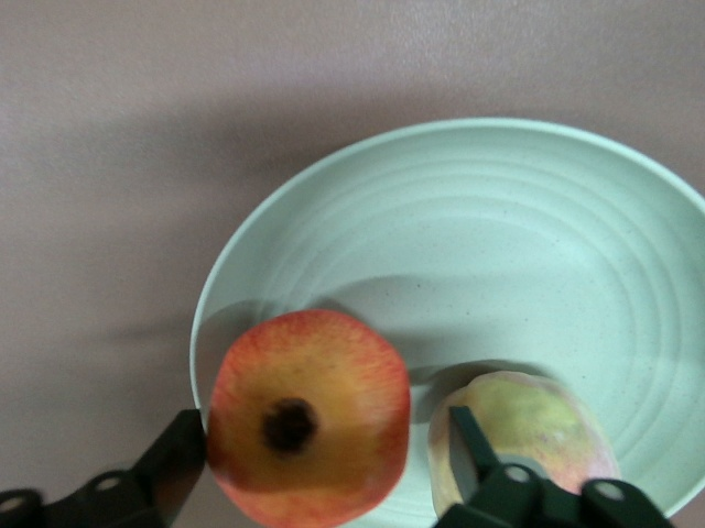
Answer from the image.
Report the depth value at the point at (304, 459). A rough figure will do.
Answer:
Approx. 13 cm.
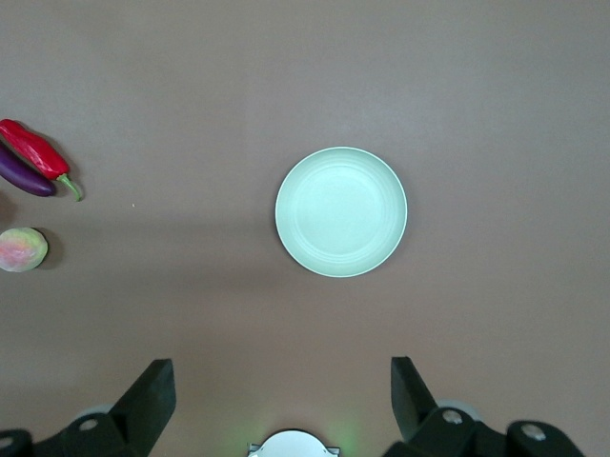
Report the depth value at the point at (563, 253). A rough figure will do.
Answer:
Approx. 66 cm.
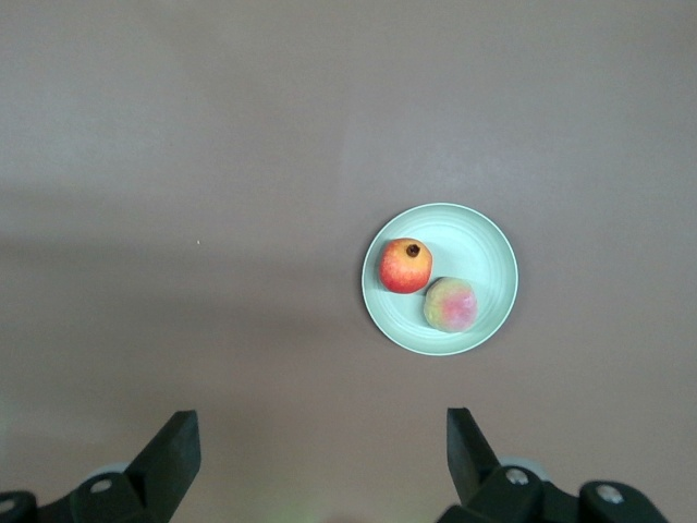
Report the depth value at the point at (337, 49). A rough figure will do.
Answer:
Approx. 61 cm.
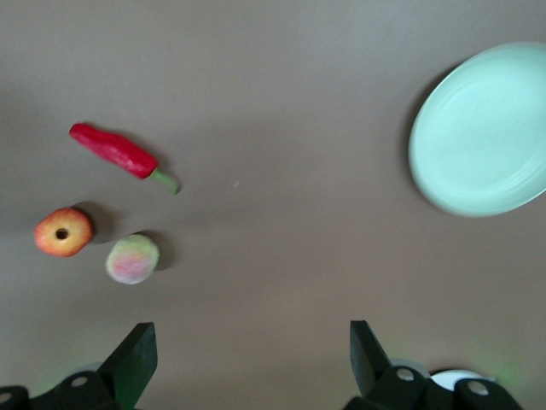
Report the depth value at the point at (101, 185). A rough figure will do.
Answer:
Approx. 53 cm.
